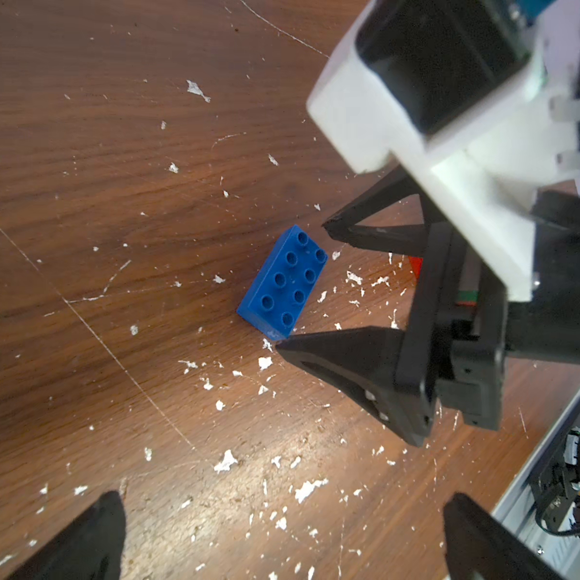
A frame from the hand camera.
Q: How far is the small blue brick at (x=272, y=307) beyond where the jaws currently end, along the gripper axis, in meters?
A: 0.109 meters along the approach axis.
